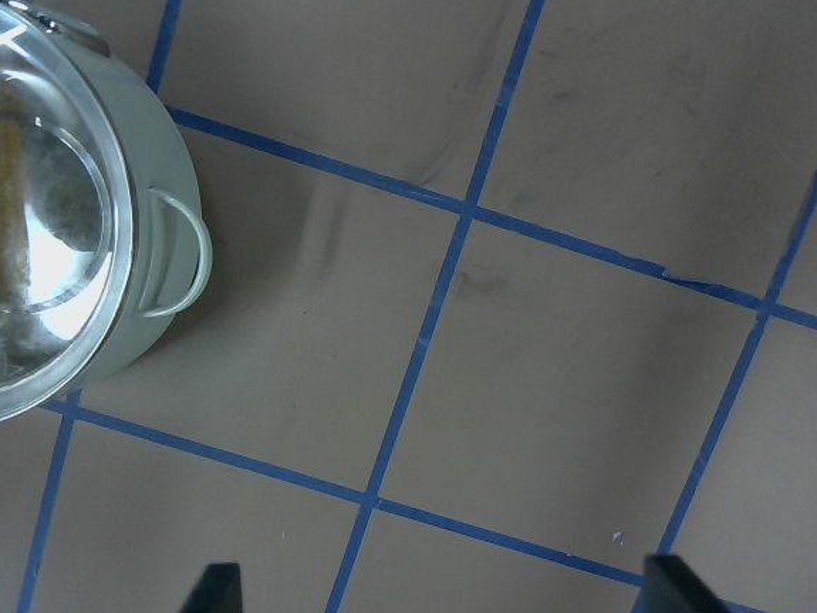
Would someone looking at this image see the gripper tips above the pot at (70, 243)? nope
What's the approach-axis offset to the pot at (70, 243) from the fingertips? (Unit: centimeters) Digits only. 28.3
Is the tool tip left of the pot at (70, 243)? nope
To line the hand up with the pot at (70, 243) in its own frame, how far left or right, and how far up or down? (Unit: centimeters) left: 22.3; up: 8.8
